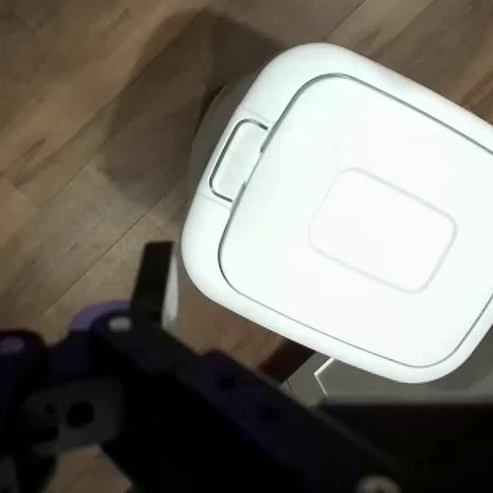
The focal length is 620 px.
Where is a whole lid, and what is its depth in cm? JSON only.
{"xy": [387, 156], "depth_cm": 65.2}
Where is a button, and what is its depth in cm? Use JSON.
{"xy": [241, 158], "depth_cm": 62.7}
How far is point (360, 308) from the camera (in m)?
0.671
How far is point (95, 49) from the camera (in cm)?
119.2
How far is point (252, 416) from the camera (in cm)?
8.5
